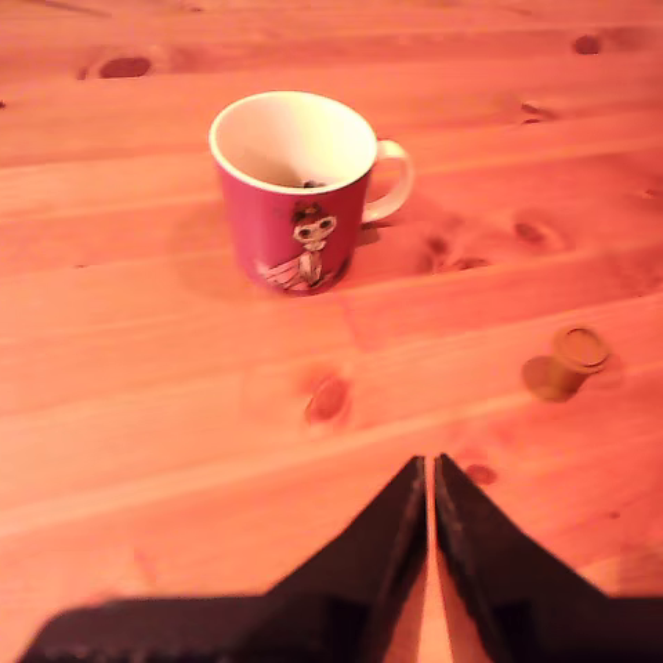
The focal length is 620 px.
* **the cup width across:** 94 millimeters
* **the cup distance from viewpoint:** 362 millimeters
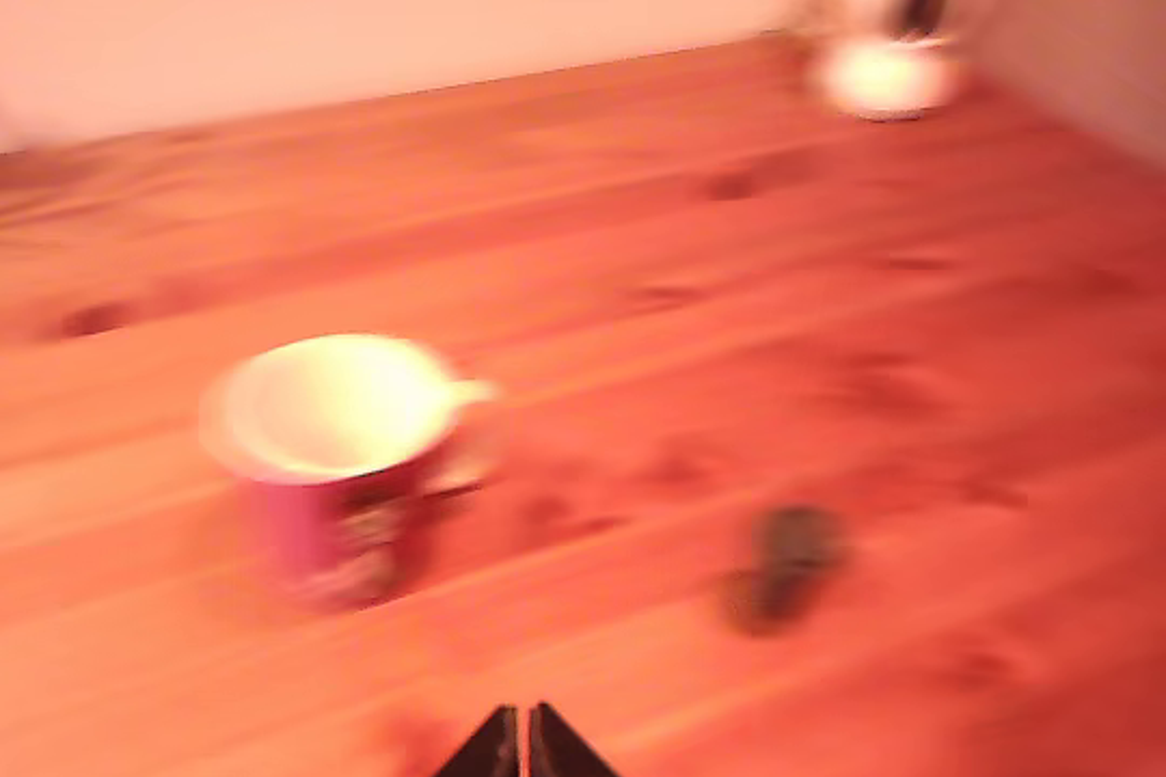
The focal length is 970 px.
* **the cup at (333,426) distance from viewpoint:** 412 millimeters
